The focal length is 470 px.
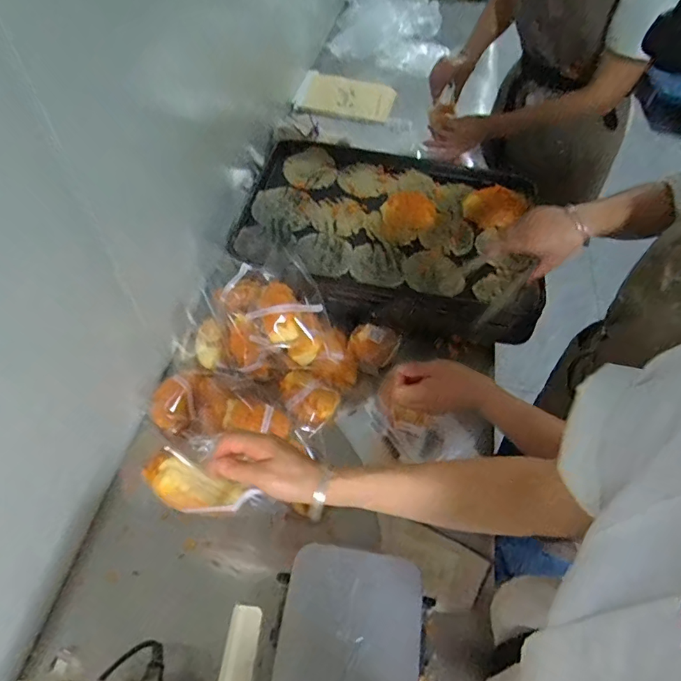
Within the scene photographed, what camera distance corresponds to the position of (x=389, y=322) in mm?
880

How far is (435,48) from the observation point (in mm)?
1447

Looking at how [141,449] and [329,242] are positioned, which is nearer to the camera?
[141,449]

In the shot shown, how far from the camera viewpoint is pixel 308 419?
0.787m

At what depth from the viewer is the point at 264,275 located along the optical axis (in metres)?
0.826

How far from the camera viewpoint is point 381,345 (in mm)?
791

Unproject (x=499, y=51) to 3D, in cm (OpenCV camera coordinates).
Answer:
(43.1, -78.3, 127.2)

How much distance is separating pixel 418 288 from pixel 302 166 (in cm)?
38.9

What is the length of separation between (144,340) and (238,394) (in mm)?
212

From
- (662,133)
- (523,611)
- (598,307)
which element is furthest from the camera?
(662,133)

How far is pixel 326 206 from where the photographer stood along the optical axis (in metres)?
0.975

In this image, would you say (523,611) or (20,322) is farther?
(20,322)

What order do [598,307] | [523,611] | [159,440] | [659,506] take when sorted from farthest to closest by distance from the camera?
[598,307], [159,440], [523,611], [659,506]

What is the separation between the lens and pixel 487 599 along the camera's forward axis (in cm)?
67.0

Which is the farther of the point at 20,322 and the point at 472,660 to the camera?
the point at 20,322

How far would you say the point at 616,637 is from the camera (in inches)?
10.90

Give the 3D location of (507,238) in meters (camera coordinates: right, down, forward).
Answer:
(0.233, -0.142, 0.657)

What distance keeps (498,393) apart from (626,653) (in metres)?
0.350

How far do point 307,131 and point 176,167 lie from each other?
0.334m

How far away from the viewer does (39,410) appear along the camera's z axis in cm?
79.9

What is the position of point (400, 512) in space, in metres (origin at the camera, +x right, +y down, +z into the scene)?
(0.062, 0.179, 0.489)

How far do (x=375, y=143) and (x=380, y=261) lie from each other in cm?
52.6

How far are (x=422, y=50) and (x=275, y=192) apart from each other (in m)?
0.830
